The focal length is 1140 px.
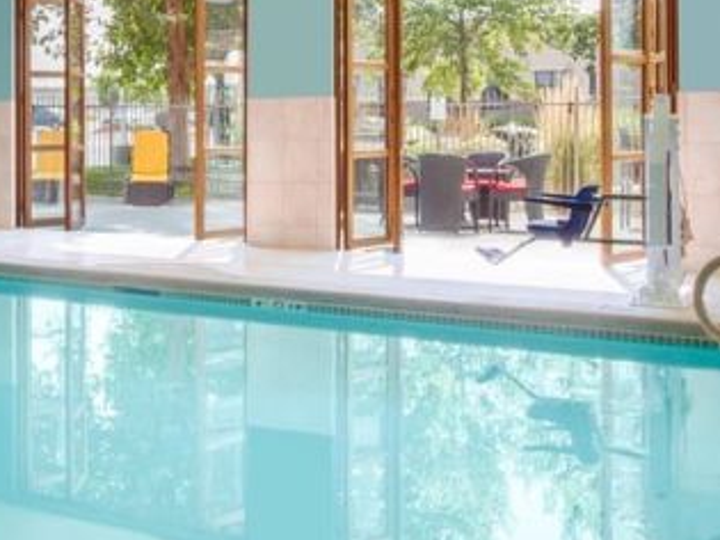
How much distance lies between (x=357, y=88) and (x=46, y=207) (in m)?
3.41

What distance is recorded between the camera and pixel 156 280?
23.0ft

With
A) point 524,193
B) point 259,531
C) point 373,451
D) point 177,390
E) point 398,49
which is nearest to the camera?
point 259,531

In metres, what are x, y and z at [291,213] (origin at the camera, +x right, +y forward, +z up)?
(-0.53, 8.75, 0.43)

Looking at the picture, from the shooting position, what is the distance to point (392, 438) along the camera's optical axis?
439cm

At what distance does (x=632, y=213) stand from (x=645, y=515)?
5.43 metres

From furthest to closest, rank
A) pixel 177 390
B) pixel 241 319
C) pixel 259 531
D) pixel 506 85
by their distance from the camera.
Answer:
pixel 506 85 → pixel 241 319 → pixel 177 390 → pixel 259 531

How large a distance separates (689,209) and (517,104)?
18.6ft

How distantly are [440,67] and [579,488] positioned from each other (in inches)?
559

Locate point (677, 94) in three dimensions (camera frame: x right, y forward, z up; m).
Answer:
(1.99, 7.58, 1.12)

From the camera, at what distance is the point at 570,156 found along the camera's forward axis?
1258 centimetres

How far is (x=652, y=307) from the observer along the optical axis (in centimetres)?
617

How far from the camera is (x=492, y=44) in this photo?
17.4m

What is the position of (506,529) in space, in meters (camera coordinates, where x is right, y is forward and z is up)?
(0.42, 3.55, -0.76)

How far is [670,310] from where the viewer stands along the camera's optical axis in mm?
6109

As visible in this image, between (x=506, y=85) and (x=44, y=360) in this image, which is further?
(x=506, y=85)

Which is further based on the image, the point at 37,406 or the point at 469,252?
the point at 469,252

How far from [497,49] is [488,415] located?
13.4 meters

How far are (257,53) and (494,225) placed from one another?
3389 millimetres

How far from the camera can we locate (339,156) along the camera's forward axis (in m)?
8.57

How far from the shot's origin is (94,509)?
3.52 meters

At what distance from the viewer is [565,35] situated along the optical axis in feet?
57.3

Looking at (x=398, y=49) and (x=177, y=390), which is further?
(x=398, y=49)
